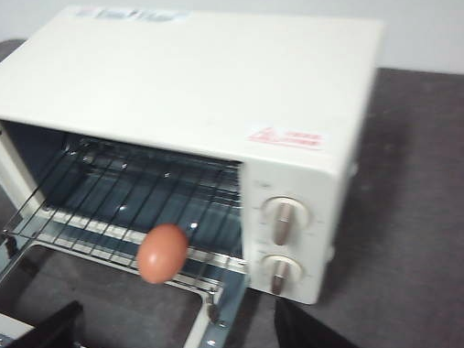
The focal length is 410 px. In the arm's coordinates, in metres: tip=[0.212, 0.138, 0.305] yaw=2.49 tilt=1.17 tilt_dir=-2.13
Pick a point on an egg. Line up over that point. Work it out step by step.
Egg: pixel (161, 255)
Spot straight below the gripper: below the image
Offset right in the image ≈ -0.053 m
Offset up in the image ≈ 0.170 m
Image right, in the arm's axes = (cos(yaw), sin(yaw)) = (cos(2.49), sin(2.49)) = (-0.795, 0.606)
Image up, in the arm's axes = (-sin(yaw), cos(yaw)) = (-0.606, -0.795)
Move = offset right * image right + offset up * image up = -0.053 * (-0.795, 0.606) + 0.170 * (-0.606, -0.795) = (-0.061, -0.167) m
New position = tip + move = (0.212, 0.138) + (-0.061, -0.167) = (0.151, -0.029) m
Length of the move = sqrt((-0.061)^2 + (-0.167)^2) = 0.178 m
Lined up to begin with (within 0.02 m)? 0.178 >= 0.02, so no
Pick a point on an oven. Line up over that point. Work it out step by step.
Oven: pixel (180, 77)
Spot straight below the gripper: below the image
Offset right in the image ≈ -0.013 m
Offset up in the image ≈ 0.277 m
Image right, in the arm's axes = (cos(yaw), sin(yaw)) = (cos(2.49), sin(2.49)) = (-0.795, 0.606)
Image up, in the arm's axes = (-sin(yaw), cos(yaw)) = (-0.606, -0.795)
Move = offset right * image right + offset up * image up = -0.013 * (-0.795, 0.606) + 0.277 * (-0.606, -0.795) = (-0.158, -0.228) m
New position = tip + move = (0.212, 0.138) + (-0.158, -0.228) = (0.054, -0.090) m
Length of the move = sqrt((-0.158)^2 + (-0.228)^2) = 0.277 m
Lined up to begin with (within 0.02 m)? 0.277 >= 0.02, so no
